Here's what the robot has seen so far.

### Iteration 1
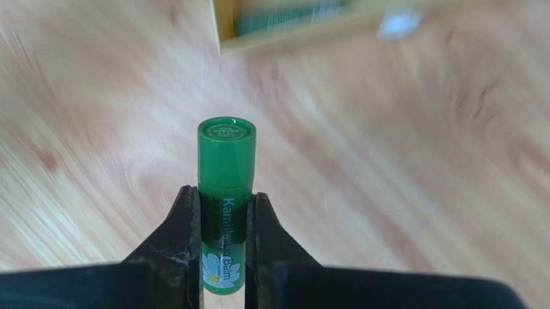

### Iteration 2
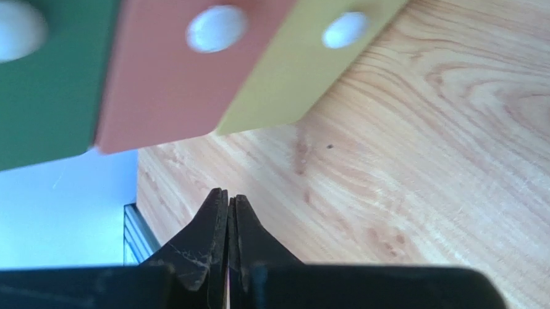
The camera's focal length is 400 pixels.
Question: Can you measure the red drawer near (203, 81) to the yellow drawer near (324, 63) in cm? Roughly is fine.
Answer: 7 cm

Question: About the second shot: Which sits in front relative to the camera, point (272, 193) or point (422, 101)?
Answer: point (422, 101)

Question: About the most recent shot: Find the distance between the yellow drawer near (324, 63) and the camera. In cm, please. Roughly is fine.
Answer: 22 cm

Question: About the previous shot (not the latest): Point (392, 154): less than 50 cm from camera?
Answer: yes

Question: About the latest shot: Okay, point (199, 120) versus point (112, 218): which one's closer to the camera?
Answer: point (199, 120)

